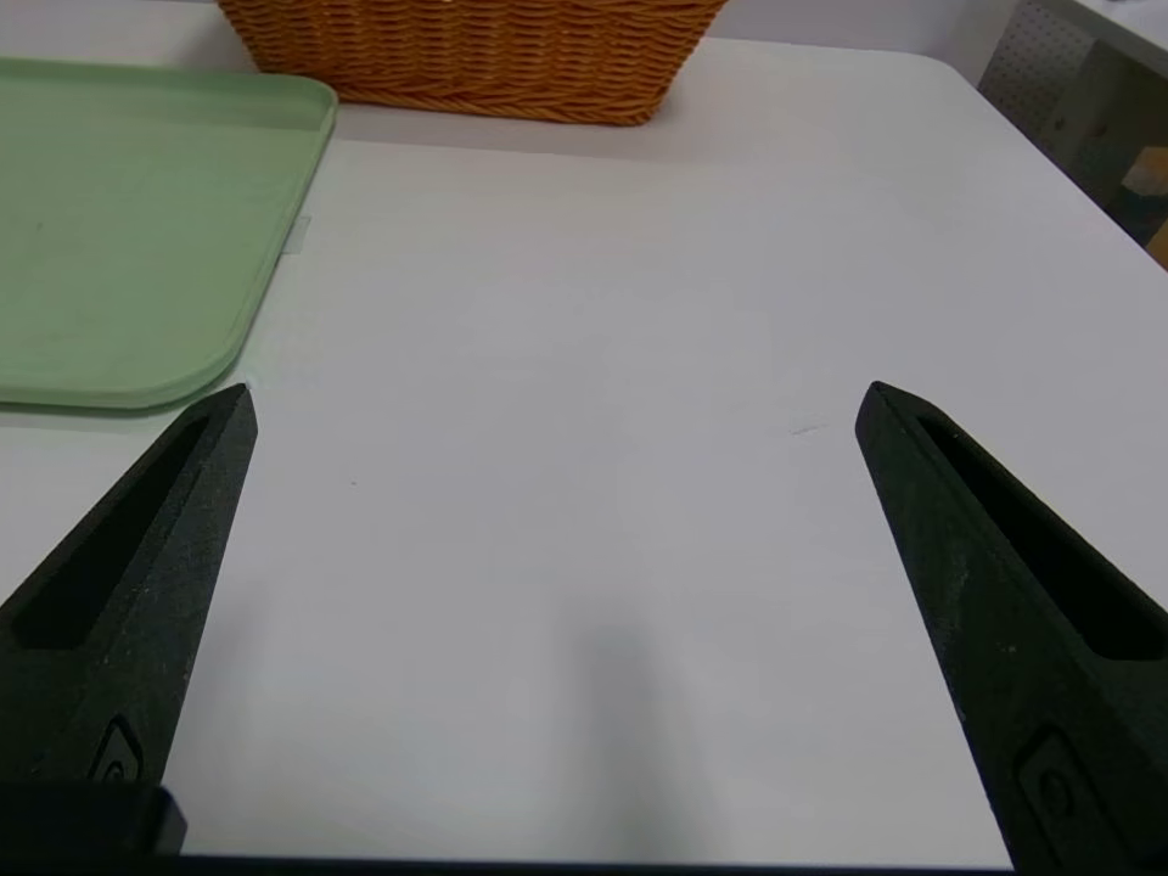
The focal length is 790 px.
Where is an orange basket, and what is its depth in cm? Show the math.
Position in the image: (524, 59)
Edges: (256, 62), (683, 62)
Span in pixels = 683 - 256 = 427 px
True span ≈ 22.9 cm
Depth = focal length · true span / span in pixels = 790 · 22.9 / 427 = 42.4 cm
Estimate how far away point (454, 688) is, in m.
0.197
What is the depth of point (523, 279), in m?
0.328
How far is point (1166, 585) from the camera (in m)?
0.231
